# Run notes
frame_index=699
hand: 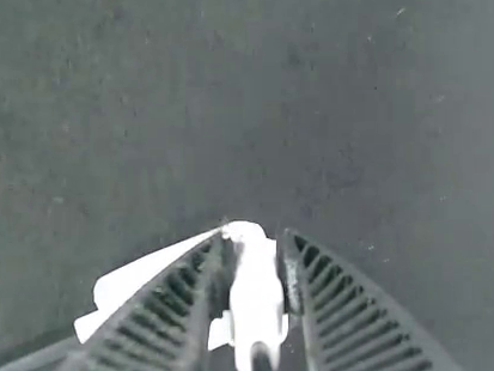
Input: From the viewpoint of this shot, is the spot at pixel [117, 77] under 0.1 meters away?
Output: No
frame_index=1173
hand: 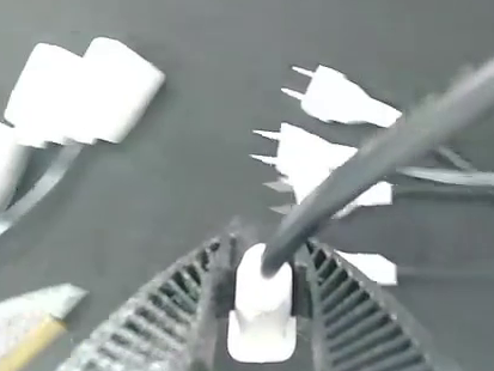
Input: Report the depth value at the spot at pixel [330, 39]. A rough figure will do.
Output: Approximately 0.26 meters.
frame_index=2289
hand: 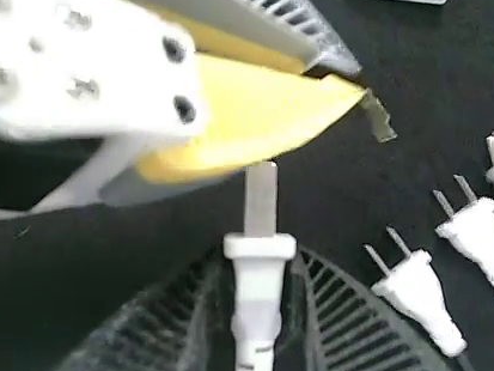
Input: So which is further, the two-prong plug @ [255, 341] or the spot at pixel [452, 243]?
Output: Looks like the spot at pixel [452, 243].
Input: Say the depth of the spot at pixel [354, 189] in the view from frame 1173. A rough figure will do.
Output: Around 0.09 meters.
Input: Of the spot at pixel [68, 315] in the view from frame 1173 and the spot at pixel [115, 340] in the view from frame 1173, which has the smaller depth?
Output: the spot at pixel [115, 340] in the view from frame 1173
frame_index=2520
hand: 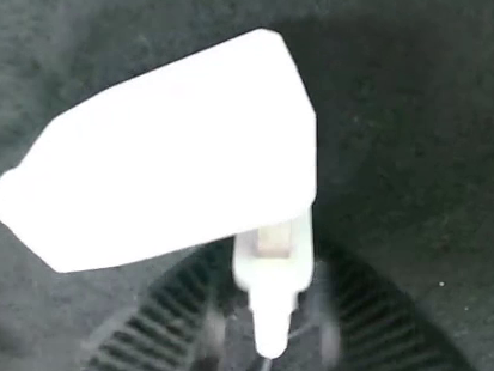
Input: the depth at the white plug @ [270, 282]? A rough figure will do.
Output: Roughly 0.11 meters.
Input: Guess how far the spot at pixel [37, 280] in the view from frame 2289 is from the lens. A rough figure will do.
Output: Maybe 0.19 meters.
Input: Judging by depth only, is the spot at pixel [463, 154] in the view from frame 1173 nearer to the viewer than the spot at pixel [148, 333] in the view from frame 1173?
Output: No
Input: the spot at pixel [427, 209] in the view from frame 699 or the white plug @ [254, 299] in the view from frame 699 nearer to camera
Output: The white plug @ [254, 299] in the view from frame 699 is nearer the lens.
